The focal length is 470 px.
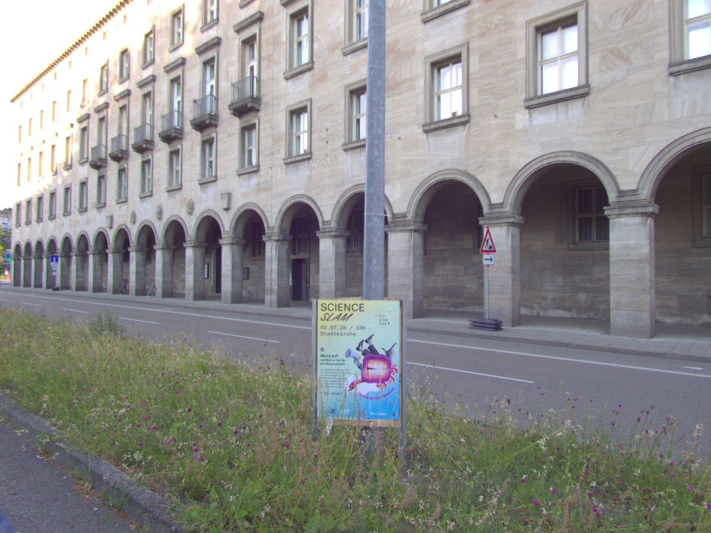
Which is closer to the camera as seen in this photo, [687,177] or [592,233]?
[687,177]

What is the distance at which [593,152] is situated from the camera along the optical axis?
1297 cm

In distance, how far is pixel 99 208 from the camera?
3505 cm

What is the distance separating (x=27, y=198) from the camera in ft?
156

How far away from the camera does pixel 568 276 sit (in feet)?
54.7

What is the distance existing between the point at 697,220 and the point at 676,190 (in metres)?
1.06

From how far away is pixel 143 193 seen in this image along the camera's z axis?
30.9m

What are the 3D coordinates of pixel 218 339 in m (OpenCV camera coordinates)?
(-3.39, 1.76, 11.71)

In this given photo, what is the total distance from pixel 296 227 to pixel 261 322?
991cm

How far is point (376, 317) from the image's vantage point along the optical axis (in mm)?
17731

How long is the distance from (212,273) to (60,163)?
848 inches

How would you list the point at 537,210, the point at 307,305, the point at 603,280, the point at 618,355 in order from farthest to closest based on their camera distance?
the point at 307,305 → the point at 537,210 → the point at 603,280 → the point at 618,355

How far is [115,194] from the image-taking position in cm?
3328

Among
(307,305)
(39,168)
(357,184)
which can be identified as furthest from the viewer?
(39,168)

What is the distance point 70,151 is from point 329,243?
32972mm

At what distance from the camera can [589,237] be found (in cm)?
1637

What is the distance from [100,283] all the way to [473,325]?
32.0 meters

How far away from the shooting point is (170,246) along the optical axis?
29167mm

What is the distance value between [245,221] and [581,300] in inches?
625

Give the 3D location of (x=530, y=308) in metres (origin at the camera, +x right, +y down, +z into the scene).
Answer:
(6.41, 1.47, 17.47)

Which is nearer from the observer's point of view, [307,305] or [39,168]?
[307,305]

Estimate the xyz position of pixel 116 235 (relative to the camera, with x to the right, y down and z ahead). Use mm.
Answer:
(-16943, -2138, 33278)
